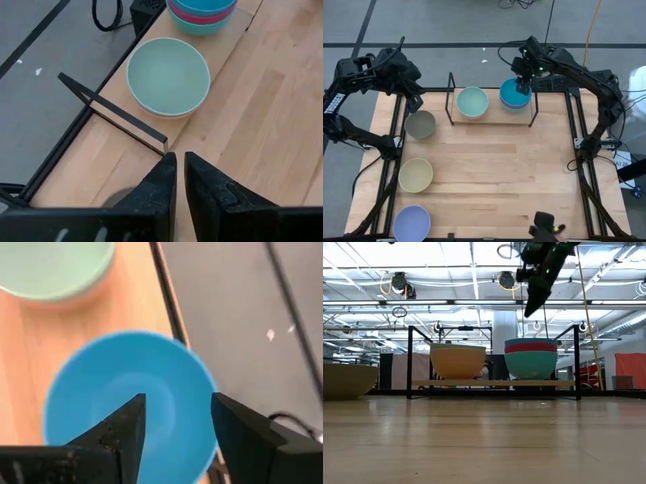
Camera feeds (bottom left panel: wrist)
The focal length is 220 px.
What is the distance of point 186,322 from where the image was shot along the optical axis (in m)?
1.317

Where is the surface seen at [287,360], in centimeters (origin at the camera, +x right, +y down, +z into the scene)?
(81.1, -2.0, 140.7)

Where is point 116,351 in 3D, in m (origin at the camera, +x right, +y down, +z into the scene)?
(-0.047, -0.011, 0.224)

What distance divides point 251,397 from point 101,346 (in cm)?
127.0

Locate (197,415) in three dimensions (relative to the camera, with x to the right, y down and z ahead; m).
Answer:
(0.035, 0.052, 0.215)

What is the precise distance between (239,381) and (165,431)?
1180 mm

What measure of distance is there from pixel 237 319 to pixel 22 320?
4.224 ft

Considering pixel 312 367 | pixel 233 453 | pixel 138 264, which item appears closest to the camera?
pixel 233 453

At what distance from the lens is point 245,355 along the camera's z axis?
4.451 feet

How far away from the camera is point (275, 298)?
147.7cm

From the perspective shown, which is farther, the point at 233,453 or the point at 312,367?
the point at 312,367

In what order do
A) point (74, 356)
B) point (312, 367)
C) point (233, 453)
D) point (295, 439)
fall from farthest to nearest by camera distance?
point (312, 367), point (74, 356), point (233, 453), point (295, 439)

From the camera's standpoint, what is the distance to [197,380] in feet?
0.695

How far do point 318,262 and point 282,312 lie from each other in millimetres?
540

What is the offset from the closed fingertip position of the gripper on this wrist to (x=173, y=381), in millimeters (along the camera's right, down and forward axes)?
(4, 0, 120)

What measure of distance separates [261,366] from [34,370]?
1341 millimetres

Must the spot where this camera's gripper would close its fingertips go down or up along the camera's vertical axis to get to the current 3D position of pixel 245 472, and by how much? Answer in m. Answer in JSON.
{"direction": "down", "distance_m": 0.018}

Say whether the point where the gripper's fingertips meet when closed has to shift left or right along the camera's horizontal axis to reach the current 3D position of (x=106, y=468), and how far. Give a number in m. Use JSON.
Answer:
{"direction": "left", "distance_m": 0.021}

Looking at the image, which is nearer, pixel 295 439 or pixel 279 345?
pixel 295 439

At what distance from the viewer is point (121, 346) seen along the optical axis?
0.724 ft

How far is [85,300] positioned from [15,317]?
0.524ft

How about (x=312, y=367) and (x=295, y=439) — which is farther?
(x=312, y=367)

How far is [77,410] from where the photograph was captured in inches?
8.97

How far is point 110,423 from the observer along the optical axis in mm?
71

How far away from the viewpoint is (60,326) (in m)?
0.292

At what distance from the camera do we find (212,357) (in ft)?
4.295

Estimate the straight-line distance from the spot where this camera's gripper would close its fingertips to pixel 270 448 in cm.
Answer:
5.4
